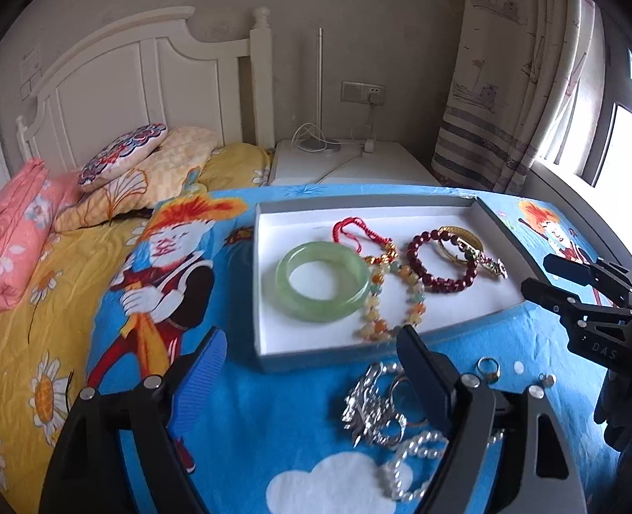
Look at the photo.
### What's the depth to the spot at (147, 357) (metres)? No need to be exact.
0.16

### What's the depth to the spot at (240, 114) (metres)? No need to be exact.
0.83

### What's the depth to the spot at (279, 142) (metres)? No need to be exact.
0.94

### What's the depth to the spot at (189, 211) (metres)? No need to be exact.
0.30

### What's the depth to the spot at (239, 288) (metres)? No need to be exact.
0.22

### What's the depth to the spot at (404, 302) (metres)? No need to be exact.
0.21

